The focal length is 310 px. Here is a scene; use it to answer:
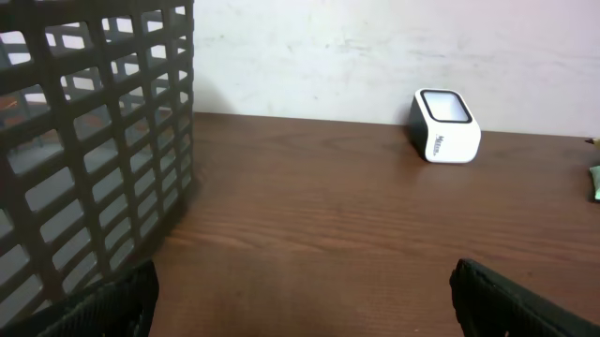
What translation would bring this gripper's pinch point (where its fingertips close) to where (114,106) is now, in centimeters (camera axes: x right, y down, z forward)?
(-11.8, -7.4, 9.7)

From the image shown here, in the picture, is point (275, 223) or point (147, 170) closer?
point (147, 170)

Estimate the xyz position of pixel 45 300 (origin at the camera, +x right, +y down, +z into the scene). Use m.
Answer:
(-0.146, 0.075, 0.172)

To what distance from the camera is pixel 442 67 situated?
1.835 feet

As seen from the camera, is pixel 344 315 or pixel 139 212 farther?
pixel 139 212

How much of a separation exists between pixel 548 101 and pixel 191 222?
0.687 meters

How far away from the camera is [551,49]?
0.539 metres

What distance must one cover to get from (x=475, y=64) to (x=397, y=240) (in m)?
0.405

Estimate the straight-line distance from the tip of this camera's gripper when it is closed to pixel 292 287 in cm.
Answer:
20.1

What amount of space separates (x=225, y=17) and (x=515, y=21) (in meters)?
0.496

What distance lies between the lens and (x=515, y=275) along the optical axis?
0.311 m

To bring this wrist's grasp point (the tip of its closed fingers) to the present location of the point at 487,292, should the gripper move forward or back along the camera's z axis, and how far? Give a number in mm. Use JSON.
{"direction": "back", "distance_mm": 21}

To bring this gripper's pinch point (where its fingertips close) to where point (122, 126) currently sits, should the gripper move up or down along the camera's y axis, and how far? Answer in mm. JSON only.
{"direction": "up", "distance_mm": 63}

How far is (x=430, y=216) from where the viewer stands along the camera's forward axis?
38.2cm

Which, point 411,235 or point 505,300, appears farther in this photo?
point 411,235

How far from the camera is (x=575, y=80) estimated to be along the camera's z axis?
569 mm

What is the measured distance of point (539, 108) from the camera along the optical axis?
23.61 inches

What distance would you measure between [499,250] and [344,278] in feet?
0.612

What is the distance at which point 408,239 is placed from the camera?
34.5 centimetres

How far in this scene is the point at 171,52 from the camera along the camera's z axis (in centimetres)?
23.6

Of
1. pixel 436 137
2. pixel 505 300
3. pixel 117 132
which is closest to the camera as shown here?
pixel 505 300

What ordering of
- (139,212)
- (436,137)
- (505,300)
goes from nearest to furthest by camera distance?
(505,300) → (139,212) → (436,137)

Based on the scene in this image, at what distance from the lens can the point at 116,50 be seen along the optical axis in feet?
0.593

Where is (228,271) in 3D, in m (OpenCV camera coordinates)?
(-0.071, 0.098, 0.293)

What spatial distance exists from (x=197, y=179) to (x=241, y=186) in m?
0.063

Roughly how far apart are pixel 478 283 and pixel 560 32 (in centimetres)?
65.9

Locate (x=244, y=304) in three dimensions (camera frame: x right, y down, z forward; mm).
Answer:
(-50, 118, 264)
